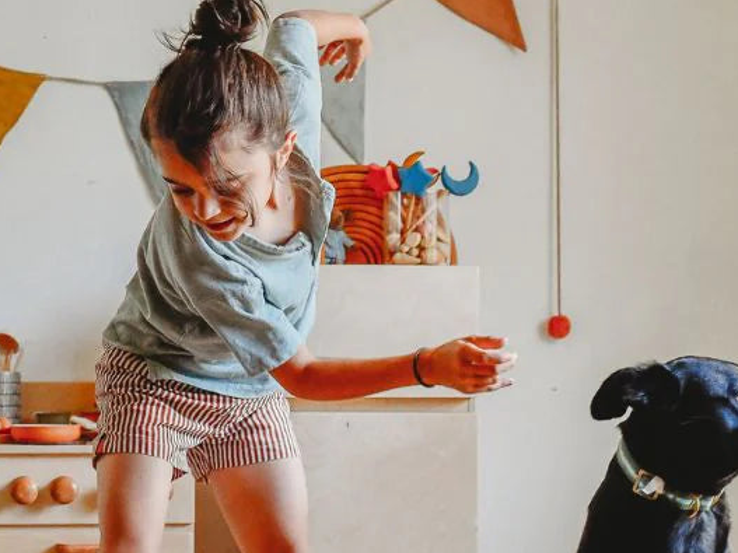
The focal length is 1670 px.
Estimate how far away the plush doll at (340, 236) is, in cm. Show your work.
Edge pixels: (339, 211), (326, 264)
Actual span ~ 9.9 cm
Apparent span = sqrt((339 - 326)**2 + (264 - 211)**2) = 55 px
Distance from the camera = focal length * actual span / apparent span = 1670 * 9.9 / 55 = 300.6 cm
